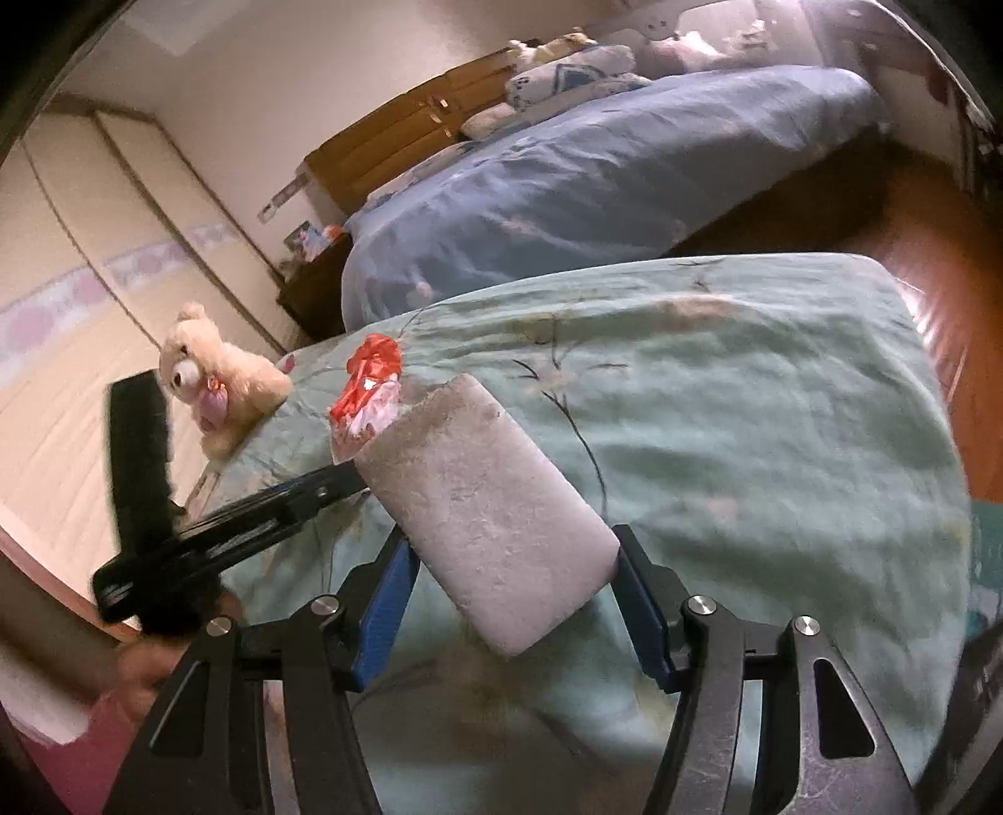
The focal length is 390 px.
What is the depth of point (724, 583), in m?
0.102
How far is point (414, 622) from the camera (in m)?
0.152
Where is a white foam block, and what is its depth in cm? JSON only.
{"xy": [506, 536], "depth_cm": 10.6}
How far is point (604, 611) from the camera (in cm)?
11.8
